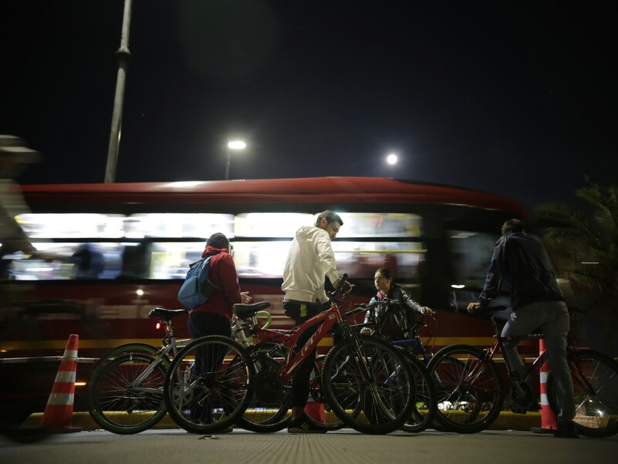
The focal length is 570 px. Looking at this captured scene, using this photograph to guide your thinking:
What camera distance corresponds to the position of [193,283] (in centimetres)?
535

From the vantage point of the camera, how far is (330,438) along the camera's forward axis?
454 centimetres

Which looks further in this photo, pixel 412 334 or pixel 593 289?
pixel 593 289

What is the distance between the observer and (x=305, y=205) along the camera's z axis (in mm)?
8400

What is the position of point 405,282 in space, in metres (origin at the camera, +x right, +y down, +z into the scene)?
(1.33, 0.70, 7.84)

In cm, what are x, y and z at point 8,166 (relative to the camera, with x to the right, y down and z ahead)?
(-170, -37, 323)

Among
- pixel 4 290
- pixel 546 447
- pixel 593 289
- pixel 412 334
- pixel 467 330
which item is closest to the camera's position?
pixel 4 290

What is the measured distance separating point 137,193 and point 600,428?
263 inches

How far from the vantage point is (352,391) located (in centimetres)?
478

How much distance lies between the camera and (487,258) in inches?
313

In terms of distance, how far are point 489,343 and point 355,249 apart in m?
2.22

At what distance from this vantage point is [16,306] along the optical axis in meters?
3.14

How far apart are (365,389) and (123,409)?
2.29 metres

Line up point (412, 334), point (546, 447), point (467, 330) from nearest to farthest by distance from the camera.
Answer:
point (546, 447)
point (412, 334)
point (467, 330)

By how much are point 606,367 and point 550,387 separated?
1.71ft

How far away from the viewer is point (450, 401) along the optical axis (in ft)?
17.4

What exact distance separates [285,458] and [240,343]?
2.01 m

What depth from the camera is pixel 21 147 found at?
328 cm

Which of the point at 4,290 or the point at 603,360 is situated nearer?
the point at 4,290

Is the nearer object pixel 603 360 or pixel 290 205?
pixel 603 360

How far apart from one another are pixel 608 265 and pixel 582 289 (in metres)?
1.05

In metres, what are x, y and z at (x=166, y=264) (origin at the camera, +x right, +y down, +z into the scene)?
(-2.02, 0.46, 8.08)

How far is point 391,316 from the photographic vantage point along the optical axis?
6484 mm
